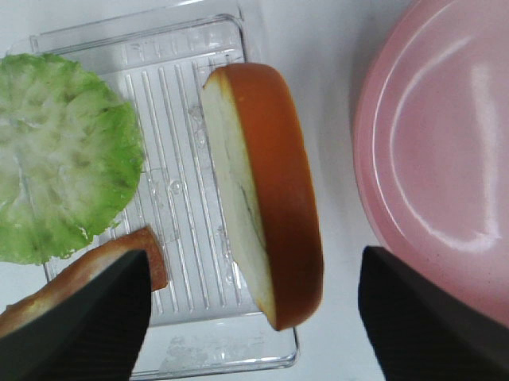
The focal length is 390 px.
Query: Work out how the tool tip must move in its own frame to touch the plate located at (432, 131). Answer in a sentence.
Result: Relative to the gripper's fingertips, the plate located at (432, 131) is positioned 0.108 metres to the right, 0.013 metres up and 0.124 metres forward.
